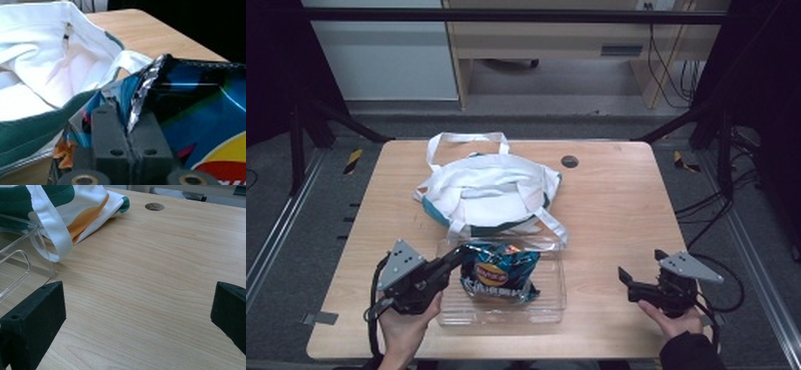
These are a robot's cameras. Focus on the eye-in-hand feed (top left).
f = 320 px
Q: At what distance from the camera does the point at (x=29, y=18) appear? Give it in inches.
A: 15 inches.
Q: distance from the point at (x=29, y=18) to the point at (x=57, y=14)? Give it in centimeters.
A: 4 centimeters.
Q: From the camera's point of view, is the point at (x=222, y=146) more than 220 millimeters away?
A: No.
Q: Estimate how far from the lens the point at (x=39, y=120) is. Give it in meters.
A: 0.22 meters.
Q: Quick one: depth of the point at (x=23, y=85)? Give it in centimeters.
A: 40 centimeters.
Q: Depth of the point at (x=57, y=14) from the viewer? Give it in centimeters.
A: 39 centimeters.
